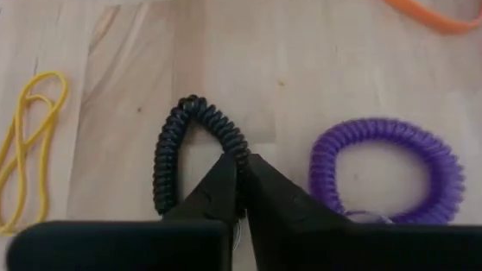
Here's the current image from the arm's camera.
- How should I move — left/right, up/down — so the gripper aims at the purple coil (cm)? Reply in plain English.
- Aligning the claw with the purple coil in the gripper's frame takes 6.6 cm right and 0.9 cm down.
